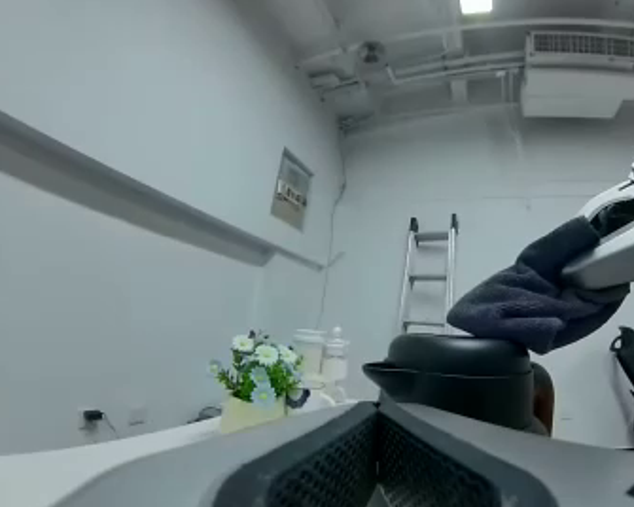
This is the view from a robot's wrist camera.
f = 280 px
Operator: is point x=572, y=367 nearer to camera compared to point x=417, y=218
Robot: yes
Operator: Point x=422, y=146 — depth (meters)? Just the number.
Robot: 2.66
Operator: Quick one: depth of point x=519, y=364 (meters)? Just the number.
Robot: 0.12
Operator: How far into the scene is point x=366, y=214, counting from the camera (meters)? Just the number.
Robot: 2.74
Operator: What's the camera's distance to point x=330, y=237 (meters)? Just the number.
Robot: 2.85
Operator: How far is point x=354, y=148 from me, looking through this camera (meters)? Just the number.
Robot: 3.05
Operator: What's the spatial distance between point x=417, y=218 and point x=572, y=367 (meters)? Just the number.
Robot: 1.83
